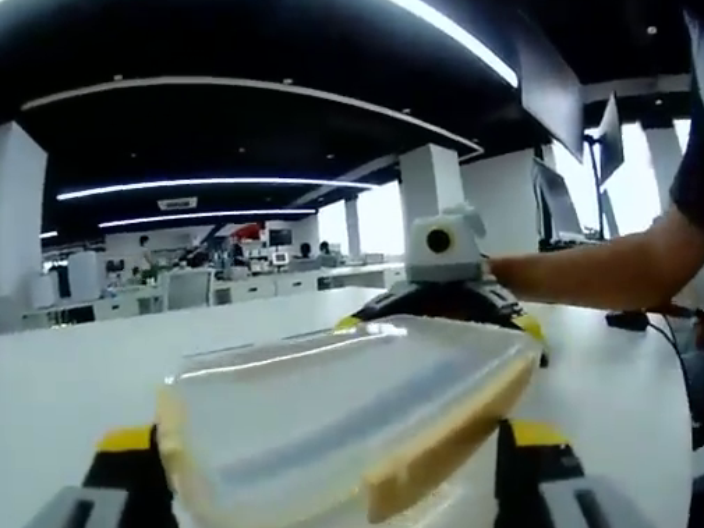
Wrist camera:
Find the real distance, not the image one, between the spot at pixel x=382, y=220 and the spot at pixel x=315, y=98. 3.28 m
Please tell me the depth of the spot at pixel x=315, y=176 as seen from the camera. 5.46 m
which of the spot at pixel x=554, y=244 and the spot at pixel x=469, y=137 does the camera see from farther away The spot at pixel x=469, y=137
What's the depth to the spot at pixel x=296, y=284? 2.61 m
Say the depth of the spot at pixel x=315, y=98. 3.01 m
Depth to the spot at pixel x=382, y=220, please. 5.95 m
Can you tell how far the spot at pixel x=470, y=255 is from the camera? 0.26 m
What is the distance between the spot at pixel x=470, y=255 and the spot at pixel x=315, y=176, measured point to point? 5.53 m
